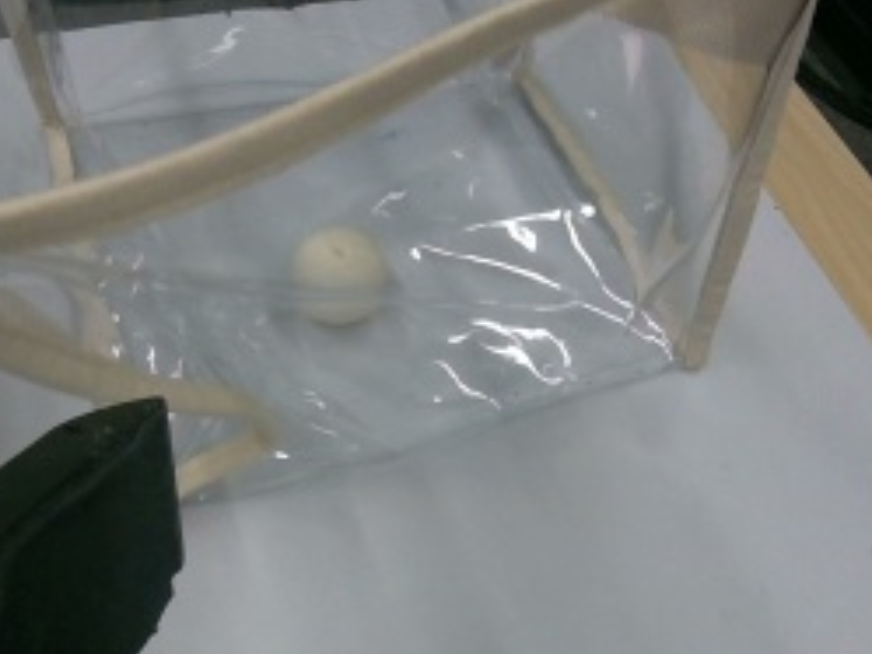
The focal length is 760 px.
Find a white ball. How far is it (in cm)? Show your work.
Position in the image: (337, 271)
Edge pixels: (339, 229), (339, 323)
Apparent size = 323 - 229 = 94 px
True size ≈ 4.0 cm
Distance = focal length * true size / apparent size = 760 * 4.0 / 94 = 32.3 cm
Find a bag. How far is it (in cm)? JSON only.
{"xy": [348, 211], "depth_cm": 36.0}
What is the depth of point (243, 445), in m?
0.255
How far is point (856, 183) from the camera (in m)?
0.448
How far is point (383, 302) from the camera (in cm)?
33.7
